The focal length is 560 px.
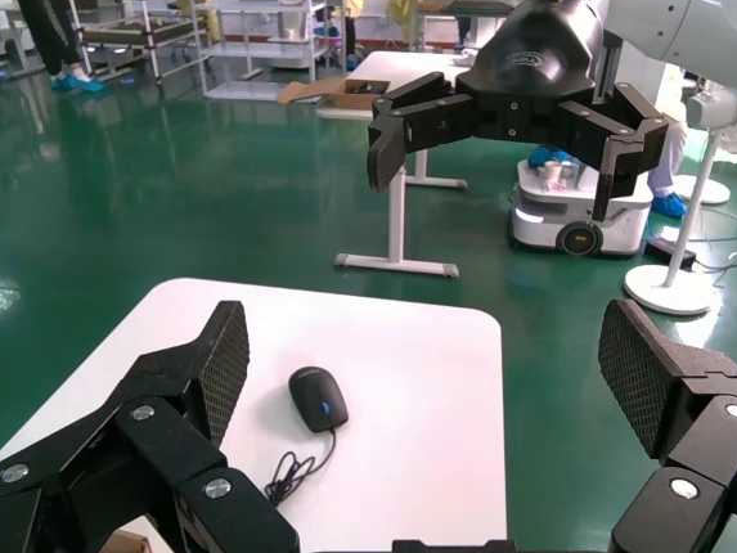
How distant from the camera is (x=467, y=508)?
0.596 meters

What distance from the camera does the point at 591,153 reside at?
27.8 centimetres

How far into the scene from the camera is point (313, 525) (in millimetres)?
575

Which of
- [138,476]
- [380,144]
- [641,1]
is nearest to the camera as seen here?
[138,476]

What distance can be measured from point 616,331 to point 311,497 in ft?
1.727

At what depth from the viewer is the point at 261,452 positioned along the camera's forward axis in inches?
25.78

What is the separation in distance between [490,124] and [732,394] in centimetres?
23.9

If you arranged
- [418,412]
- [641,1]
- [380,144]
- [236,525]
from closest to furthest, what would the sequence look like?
[236,525]
[380,144]
[641,1]
[418,412]

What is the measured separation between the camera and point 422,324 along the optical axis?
0.873 meters

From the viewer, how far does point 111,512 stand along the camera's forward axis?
0.104m

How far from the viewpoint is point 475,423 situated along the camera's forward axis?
69.9cm

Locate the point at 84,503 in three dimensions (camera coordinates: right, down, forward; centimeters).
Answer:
(-4.9, 4.0, 9.9)

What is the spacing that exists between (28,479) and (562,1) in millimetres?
369

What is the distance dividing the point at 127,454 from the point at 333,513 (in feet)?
1.735

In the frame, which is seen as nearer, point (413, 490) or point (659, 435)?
point (659, 435)

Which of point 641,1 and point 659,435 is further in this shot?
point 641,1

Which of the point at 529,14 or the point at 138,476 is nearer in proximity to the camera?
the point at 138,476

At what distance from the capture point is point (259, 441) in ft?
2.188

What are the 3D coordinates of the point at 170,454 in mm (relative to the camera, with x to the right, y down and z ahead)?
(-33, 30, 95)

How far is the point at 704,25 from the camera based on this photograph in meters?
0.478

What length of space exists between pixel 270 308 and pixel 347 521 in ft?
1.301

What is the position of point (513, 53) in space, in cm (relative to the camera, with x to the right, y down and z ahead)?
(8.3, -12.7, 31.6)

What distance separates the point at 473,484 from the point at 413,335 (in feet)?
0.905
